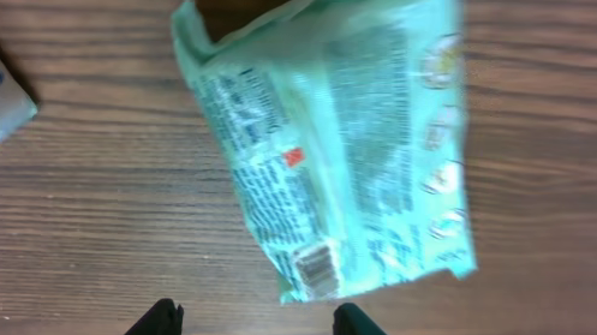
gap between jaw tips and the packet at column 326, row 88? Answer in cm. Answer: Around 5.9cm, I'd say.
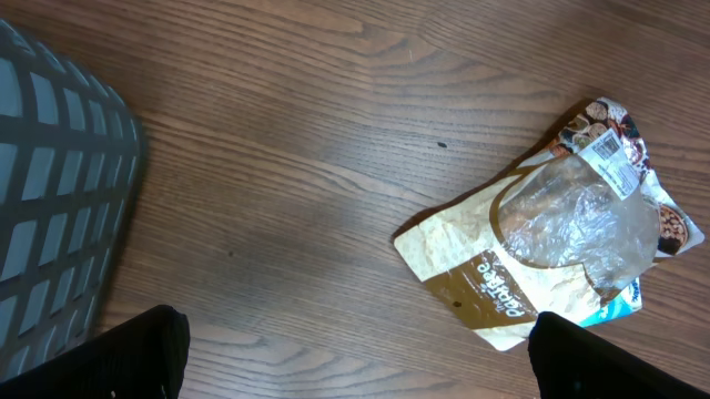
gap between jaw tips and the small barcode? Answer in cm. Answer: Around 28.7cm, I'd say.
